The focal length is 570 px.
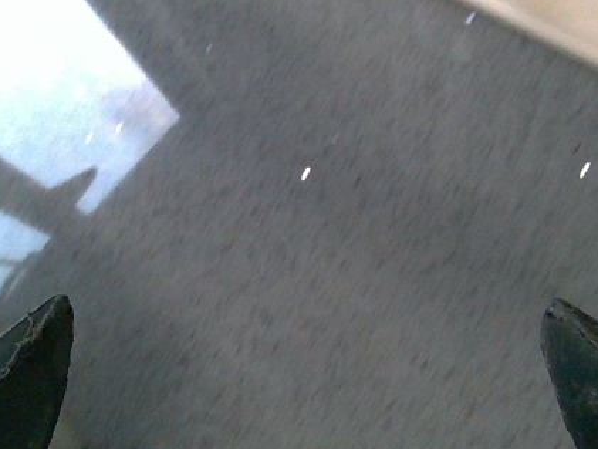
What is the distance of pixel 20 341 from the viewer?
3.23 inches

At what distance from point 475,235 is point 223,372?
0.145m

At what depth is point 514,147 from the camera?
300 millimetres

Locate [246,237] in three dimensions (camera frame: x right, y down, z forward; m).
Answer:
(-0.030, 0.007, 0.316)

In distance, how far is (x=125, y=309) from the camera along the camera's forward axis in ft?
1.041

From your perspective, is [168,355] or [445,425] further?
[168,355]

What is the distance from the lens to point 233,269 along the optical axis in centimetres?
31.2

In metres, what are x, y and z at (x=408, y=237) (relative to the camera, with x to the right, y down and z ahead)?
(0.056, 0.007, 0.297)

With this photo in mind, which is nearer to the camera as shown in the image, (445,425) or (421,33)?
(445,425)

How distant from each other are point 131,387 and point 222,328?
0.058 m

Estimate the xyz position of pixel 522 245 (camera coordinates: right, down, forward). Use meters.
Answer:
(0.108, 0.010, 0.284)

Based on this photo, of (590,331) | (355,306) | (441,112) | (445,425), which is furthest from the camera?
(441,112)

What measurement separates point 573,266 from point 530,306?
0.028 m

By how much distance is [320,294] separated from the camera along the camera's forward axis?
0.297 m

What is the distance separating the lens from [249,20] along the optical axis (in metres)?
0.367

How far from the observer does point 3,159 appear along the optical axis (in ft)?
1.218

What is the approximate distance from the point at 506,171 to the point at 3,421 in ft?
0.889

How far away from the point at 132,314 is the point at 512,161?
220mm

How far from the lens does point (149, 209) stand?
0.336 m

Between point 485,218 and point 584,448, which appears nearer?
point 584,448

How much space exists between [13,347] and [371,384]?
8.63 inches

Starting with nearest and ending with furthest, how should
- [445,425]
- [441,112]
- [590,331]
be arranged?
[590,331] → [445,425] → [441,112]

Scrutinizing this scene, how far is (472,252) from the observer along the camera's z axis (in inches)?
11.34
